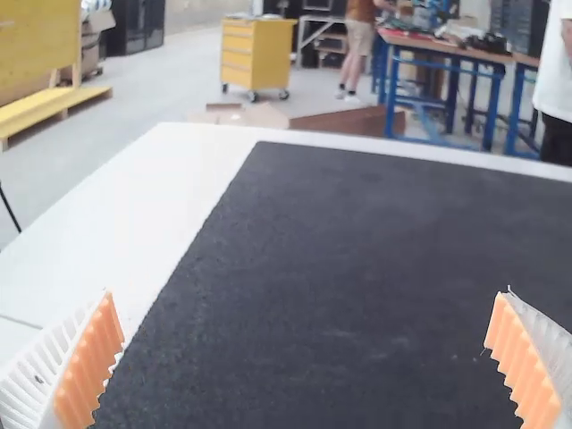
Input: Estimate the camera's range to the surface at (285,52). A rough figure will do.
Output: The surface at (285,52) has a depth from the camera of 4.8m.
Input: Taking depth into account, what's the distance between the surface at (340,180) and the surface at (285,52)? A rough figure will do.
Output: The estimated distance from the surface at (285,52) to the surface at (340,180) is 4.3m.
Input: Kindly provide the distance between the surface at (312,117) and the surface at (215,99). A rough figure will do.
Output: Measured point to point, the surface at (312,117) and the surface at (215,99) are 2.2m apart.
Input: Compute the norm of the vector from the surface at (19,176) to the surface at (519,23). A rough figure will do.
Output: In the real scene, the surface at (19,176) and the surface at (519,23) are separated by 3.5m, point to point.
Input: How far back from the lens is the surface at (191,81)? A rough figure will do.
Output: The camera sees the surface at (191,81) at a depth of 5.7m.
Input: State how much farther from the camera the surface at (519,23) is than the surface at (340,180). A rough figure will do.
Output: The offset in depth of the surface at (519,23) relative to the surface at (340,180) is 1.9m.
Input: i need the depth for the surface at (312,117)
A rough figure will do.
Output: Along the camera's viewing axis, the surface at (312,117) is 2.9m out.
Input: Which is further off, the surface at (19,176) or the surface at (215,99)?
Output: Of the two, the surface at (19,176) and the surface at (215,99), the farther is the surface at (215,99).
